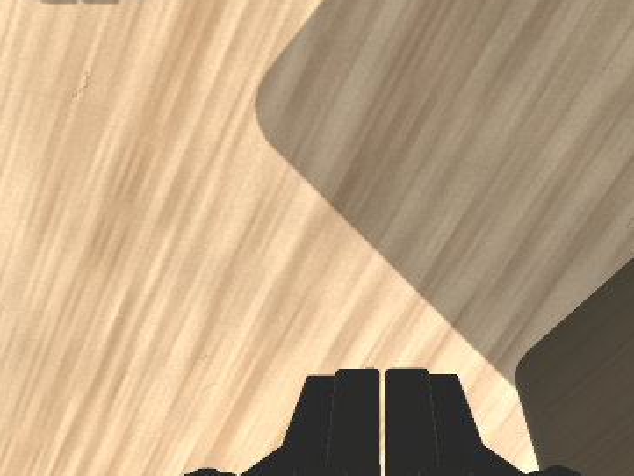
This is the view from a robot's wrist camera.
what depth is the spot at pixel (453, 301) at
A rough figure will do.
0.19 m
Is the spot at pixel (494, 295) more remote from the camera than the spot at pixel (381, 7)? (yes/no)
yes
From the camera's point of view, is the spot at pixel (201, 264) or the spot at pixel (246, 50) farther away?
the spot at pixel (201, 264)
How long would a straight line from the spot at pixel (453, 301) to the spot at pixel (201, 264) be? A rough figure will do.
0.07 m
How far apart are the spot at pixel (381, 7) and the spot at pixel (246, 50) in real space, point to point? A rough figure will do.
0.03 m
